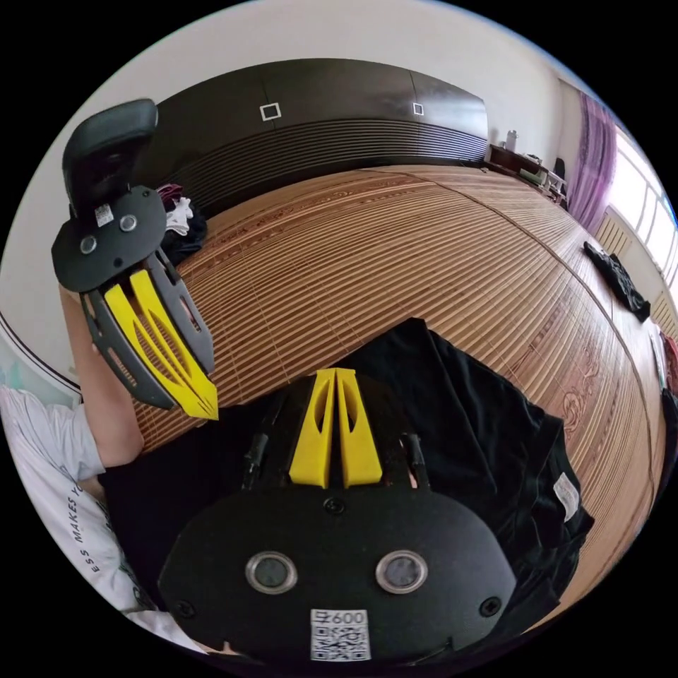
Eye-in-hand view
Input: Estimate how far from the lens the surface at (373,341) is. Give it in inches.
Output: Roughly 14 in.
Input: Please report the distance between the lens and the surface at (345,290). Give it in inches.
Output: Roughly 17 in.
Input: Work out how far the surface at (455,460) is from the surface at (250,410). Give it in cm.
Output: Roughly 35 cm.
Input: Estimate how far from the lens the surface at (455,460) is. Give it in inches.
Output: Roughly 9 in.
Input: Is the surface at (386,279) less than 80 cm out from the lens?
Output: Yes.
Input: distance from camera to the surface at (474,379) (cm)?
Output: Roughly 29 cm.
